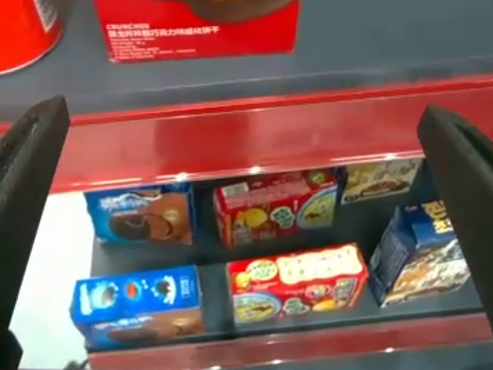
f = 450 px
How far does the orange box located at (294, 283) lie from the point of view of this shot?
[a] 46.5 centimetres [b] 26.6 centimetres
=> a
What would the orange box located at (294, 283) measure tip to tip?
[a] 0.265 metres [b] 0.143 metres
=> b
